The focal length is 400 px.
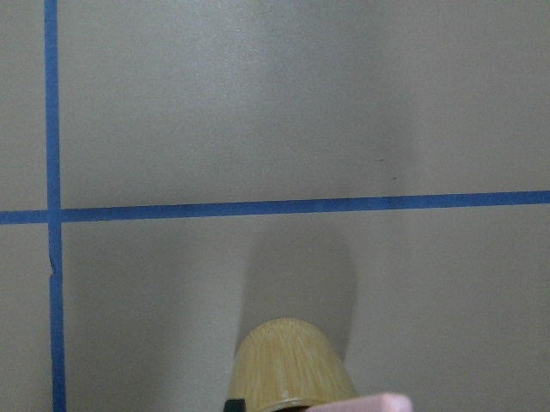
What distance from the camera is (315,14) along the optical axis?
308 millimetres

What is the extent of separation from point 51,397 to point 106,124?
21.3cm

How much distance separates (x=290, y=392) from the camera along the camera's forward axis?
0.660 feet

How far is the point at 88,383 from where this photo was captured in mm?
302

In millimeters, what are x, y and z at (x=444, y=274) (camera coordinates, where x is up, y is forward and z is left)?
(-54, 307, -130)

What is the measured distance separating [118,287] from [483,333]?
0.283 m

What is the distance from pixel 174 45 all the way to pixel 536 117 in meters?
0.286

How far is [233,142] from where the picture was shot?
30.5 centimetres

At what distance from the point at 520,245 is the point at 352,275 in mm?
132

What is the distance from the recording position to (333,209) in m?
0.306

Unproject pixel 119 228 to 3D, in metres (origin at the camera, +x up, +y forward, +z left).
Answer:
(-0.018, 0.304, 0.120)

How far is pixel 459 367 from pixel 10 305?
34.7cm

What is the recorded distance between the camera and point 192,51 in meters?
0.306

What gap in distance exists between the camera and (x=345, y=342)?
305mm

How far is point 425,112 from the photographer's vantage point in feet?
1.009

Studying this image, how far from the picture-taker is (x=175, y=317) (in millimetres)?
303

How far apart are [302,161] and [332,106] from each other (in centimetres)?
4.9

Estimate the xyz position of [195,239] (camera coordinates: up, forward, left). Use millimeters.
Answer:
(-26, 304, 62)
